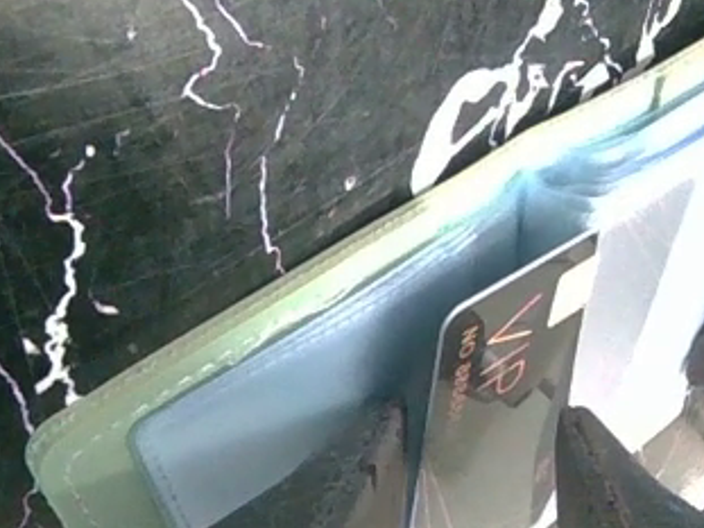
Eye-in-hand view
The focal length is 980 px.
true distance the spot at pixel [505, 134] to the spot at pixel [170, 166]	5.4 centimeters
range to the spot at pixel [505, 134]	13.9 centimeters
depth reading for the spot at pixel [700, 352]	20.0 centimeters
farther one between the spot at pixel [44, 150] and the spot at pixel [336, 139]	the spot at pixel [336, 139]
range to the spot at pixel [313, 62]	11.0 centimeters
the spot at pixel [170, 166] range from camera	10.5 centimeters
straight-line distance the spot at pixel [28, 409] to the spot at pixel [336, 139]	4.5 centimeters
